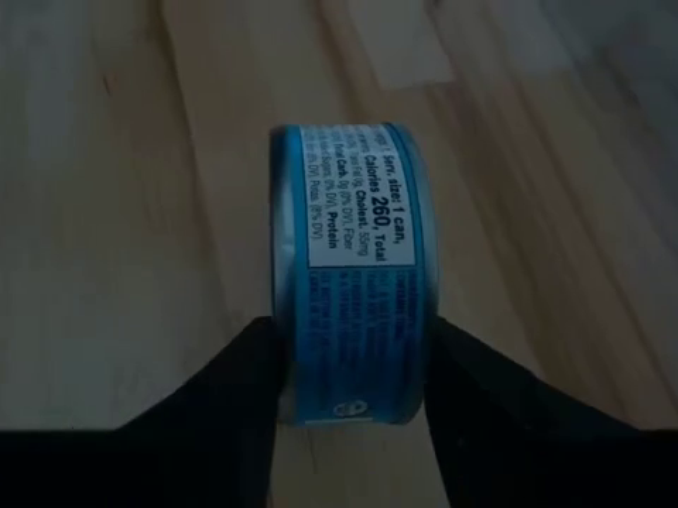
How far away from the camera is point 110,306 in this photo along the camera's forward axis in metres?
0.157

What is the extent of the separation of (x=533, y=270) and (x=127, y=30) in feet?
0.695

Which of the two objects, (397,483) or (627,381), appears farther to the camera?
(627,381)

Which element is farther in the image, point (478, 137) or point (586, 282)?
point (478, 137)

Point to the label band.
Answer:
[345, 359]

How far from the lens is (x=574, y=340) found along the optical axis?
189 millimetres

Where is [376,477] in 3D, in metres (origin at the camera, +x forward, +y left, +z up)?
(0.153, -0.012, -0.075)

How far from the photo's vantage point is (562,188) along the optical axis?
0.219 metres

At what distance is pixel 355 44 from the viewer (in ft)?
0.754

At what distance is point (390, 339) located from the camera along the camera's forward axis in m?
0.095

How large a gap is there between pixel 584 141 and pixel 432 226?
0.573 ft

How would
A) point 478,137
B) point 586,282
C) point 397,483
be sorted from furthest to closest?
point 478,137
point 586,282
point 397,483

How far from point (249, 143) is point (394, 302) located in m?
0.127

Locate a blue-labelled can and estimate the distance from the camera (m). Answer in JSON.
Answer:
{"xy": [351, 268], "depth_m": 0.093}

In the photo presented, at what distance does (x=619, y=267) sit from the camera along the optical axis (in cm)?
20.8

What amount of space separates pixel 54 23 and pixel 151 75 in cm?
5.4

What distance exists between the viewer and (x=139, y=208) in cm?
17.3

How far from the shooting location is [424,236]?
0.318 ft

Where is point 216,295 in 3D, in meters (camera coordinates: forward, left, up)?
(0.166, 0.045, -0.015)
